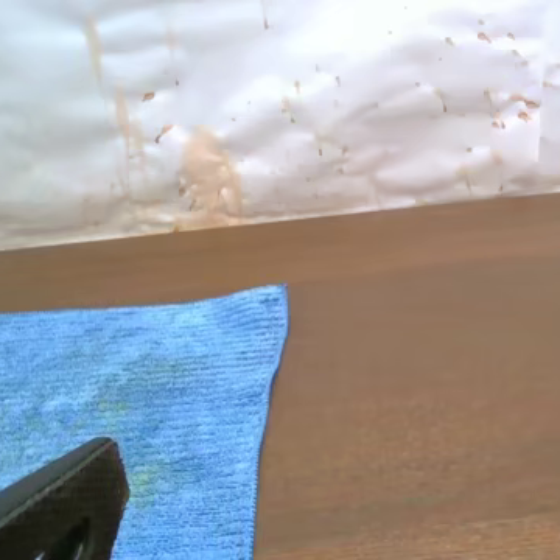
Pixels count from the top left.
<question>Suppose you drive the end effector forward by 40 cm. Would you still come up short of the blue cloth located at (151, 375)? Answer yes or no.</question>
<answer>no</answer>
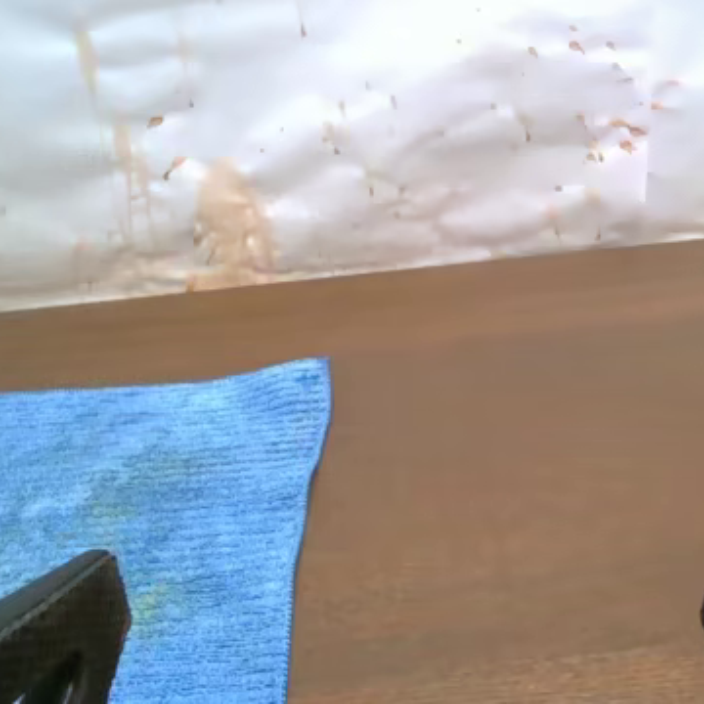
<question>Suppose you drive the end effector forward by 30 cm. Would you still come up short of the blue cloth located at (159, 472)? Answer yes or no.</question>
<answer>no</answer>
